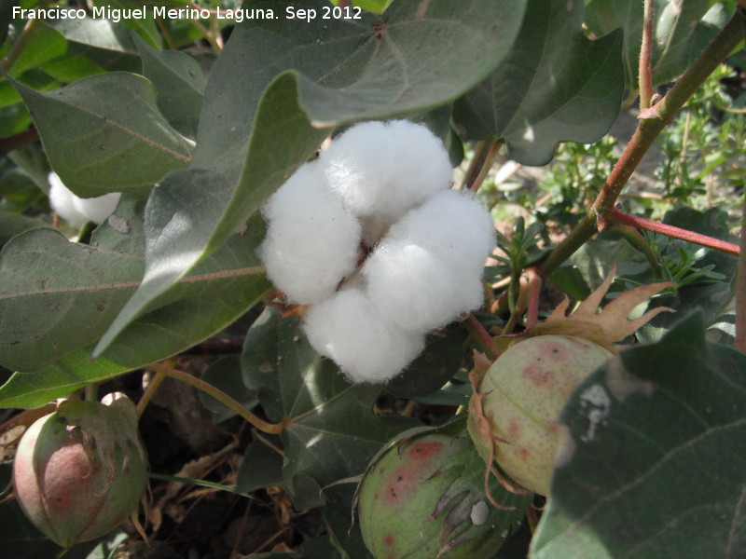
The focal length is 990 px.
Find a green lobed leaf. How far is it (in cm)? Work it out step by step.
Location: (106, 133)
Edge pixels: (13, 83), (186, 163)
Size in the image = sqrt((186 - 13)^2 + (163 - 83)^2) = 191 px
True size: about 5.6 cm
Depth = focal length * true size / size in the image = 990 * 5.6 / 191 = 29.0 cm
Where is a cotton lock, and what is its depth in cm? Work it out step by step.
Location: (377, 247)
Edge pixels: (367, 381), (386, 122)
Size in the image = sqrt((386 - 367)^2 + (381 - 122)^2) = 260 px
True size: about 6.9 cm
Depth = focal length * true size / size in the image = 990 * 6.9 / 260 = 26.3 cm
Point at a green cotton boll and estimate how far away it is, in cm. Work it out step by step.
Location: (80, 470)
Edge pixels: (45, 535), (121, 395)
Size in the image = sqrt((121 - 45)^2 + (535 - 395)^2) = 159 px
True size: about 4.7 cm
Depth = focal length * true size / size in the image = 990 * 4.7 / 159 = 29.3 cm
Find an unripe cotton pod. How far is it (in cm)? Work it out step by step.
Location: (546, 382)
Edge pixels: (487, 460), (655, 283)
Size in the image = sqrt((655 - 487)^2 + (460 - 283)^2) = 244 px
True size: about 5.8 cm
Depth = focal length * true size / size in the image = 990 * 5.8 / 244 = 23.5 cm
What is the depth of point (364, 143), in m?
0.268
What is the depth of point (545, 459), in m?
0.229
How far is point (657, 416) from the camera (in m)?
0.215
